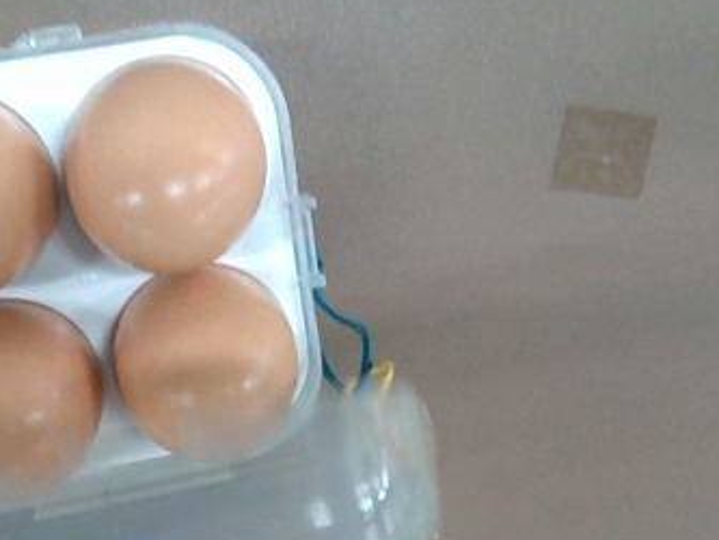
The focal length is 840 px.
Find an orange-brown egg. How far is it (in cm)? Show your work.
Location: (204, 351)
Edge pixels: (120, 384), (297, 345)
Span in pixels = sqrt((297 - 120)^2 + (384 - 345)^2) = 181 px
Real span ≈ 4.1 cm
Depth = focal length * real span / span in pixels = 840 * 4.1 / 181 = 19.0 cm
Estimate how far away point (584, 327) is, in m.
0.26
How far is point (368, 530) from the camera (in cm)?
19.6
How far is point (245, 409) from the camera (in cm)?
18.4
